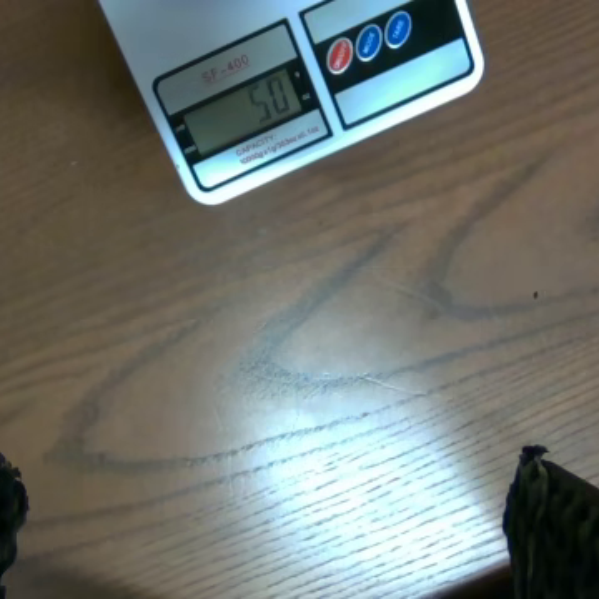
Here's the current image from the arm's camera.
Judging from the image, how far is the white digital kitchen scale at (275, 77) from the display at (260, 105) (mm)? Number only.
14

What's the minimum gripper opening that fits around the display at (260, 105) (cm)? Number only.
2.0

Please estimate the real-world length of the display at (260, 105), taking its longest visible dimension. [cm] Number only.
5.1

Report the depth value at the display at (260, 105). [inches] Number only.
9.8

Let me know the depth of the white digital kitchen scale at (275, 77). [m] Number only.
0.246

